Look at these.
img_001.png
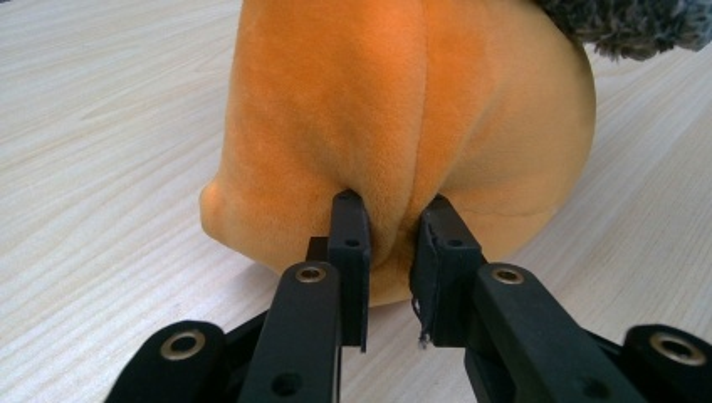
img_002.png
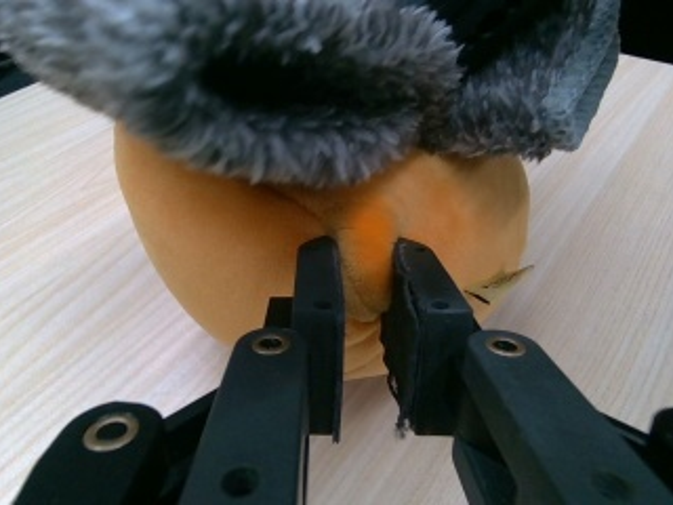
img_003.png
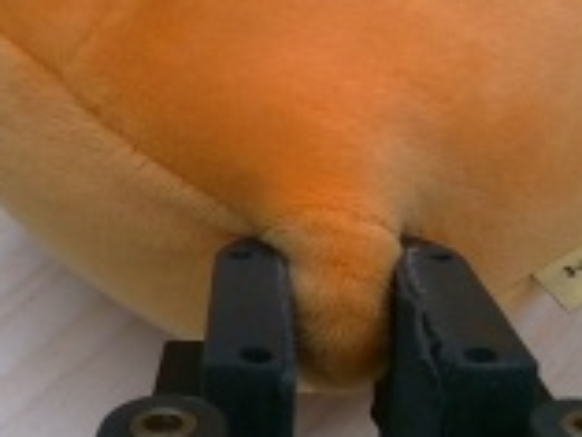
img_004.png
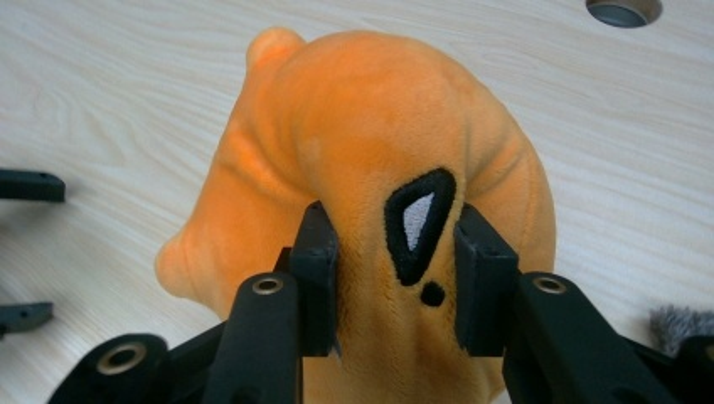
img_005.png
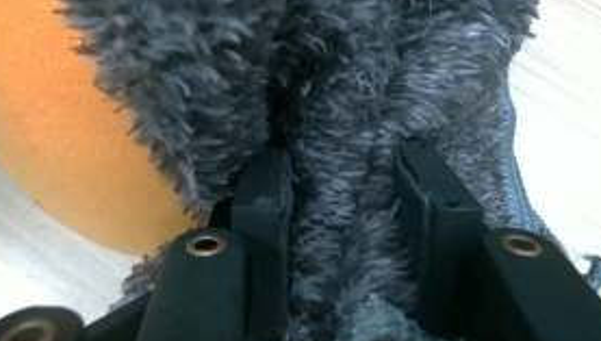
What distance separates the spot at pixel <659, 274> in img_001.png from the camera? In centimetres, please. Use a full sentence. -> Relative to the camera, the spot at pixel <659, 274> in img_001.png sits at a depth of 17.1 cm.
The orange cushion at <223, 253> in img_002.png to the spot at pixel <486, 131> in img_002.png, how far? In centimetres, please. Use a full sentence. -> The orange cushion at <223, 253> in img_002.png and the spot at pixel <486, 131> in img_002.png sit about 6.7 cm from each other.
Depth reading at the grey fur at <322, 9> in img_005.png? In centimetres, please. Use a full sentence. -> The camera sees the grey fur at <322, 9> in img_005.png at a depth of 8.6 cm.
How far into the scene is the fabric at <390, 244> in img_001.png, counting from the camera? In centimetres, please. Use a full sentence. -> The distance from the camera to the fabric at <390, 244> in img_001.png comes out to 9.5 cm.
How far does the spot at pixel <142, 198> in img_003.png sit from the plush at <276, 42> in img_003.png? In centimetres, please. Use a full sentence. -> From the plush at <276, 42> in img_003.png to the spot at pixel <142, 198> in img_003.png it is 2.8 cm.
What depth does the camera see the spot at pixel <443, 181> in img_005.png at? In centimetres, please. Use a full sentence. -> The estimated depth of the spot at pixel <443, 181> in img_005.png from the camera is 7.9 cm.
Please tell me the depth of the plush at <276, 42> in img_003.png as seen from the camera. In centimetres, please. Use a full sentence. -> The plush at <276, 42> in img_003.png has a depth from the camera of 11.0 cm.
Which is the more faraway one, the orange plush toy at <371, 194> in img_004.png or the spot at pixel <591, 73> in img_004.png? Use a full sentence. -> When the orange plush toy at <371, 194> in img_004.png and the spot at pixel <591, 73> in img_004.png are compared by camera distance, the farther is the spot at pixel <591, 73> in img_004.png.
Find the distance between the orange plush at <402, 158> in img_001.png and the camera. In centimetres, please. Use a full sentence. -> The distance between the lens and the orange plush at <402, 158> in img_001.png is 8.4 cm.
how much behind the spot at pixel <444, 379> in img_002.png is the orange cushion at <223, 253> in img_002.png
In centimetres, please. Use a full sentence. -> Taking the spot at pixel <444, 379> in img_002.png as the reference, the orange cushion at <223, 253> in img_002.png is farther away by 3.1 cm.
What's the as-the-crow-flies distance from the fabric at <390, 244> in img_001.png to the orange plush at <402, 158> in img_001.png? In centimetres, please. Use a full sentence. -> The distance separating the fabric at <390, 244> in img_001.png and the orange plush at <402, 158> in img_001.png is roughly 2.4 cm.
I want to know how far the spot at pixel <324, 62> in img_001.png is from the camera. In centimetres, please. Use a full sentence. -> The spot at pixel <324, 62> in img_001.png lies at roughly 9.8 cm from the camera.
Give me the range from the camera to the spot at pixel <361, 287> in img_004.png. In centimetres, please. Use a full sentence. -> The z-distance from the camera to the spot at pixel <361, 287> in img_004.png is 8.0 cm.
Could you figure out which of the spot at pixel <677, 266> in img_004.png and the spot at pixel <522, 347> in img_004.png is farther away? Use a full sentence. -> Of the two, the spot at pixel <677, 266> in img_004.png and the spot at pixel <522, 347> in img_004.png, the farther is the spot at pixel <677, 266> in img_004.png.
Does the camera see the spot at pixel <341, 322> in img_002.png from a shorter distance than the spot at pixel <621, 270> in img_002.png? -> yep
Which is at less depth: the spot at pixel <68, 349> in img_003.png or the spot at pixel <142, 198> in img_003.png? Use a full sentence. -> Of the spot at pixel <68, 349> in img_003.png and the spot at pixel <142, 198> in img_003.png, the lower depth value goes to the spot at pixel <142, 198> in img_003.png.
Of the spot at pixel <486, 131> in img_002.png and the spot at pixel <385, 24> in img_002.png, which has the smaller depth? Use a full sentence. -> Comparing how far the spot at pixel <486, 131> in img_002.png and the spot at pixel <385, 24> in img_002.png are from the camera, the nearer is the spot at pixel <385, 24> in img_002.png.
